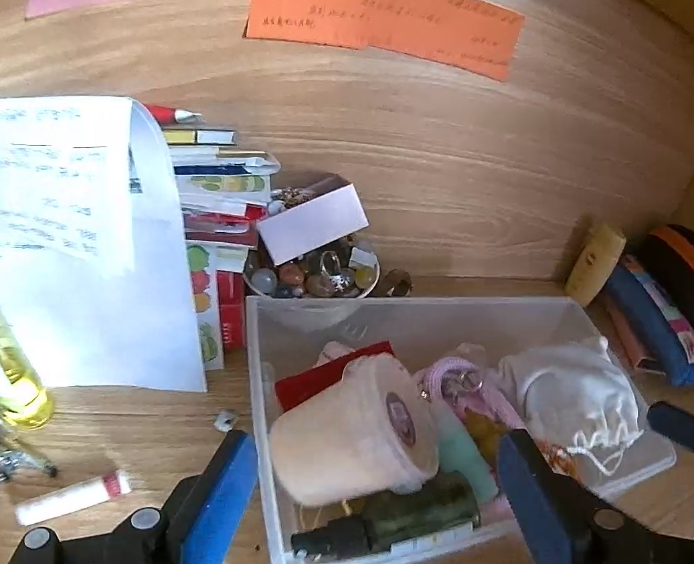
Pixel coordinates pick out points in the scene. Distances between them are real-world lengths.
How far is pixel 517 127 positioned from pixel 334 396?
293 millimetres

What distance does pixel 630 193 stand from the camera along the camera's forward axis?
0.391m

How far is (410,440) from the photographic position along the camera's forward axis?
0.592ft

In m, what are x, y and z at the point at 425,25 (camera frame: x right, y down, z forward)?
(0.054, -0.197, 0.265)

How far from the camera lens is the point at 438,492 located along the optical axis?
17.4 cm

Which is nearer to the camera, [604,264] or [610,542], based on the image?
[610,542]

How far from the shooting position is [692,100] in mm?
314

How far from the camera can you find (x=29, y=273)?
19.1 cm

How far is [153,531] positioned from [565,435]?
0.217m

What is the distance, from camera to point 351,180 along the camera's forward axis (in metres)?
0.341

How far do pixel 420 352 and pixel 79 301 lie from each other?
235mm

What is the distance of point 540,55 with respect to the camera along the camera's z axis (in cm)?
28.7

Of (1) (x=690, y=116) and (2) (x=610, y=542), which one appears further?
(1) (x=690, y=116)

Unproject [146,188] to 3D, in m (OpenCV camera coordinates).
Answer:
(-0.091, -0.044, 0.168)

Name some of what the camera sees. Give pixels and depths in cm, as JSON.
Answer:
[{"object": "beige round tub", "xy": [351, 433], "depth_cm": 16.0}]

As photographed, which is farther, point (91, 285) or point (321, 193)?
point (321, 193)

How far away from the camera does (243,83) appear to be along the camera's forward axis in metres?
0.274

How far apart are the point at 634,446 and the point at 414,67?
31.9 centimetres
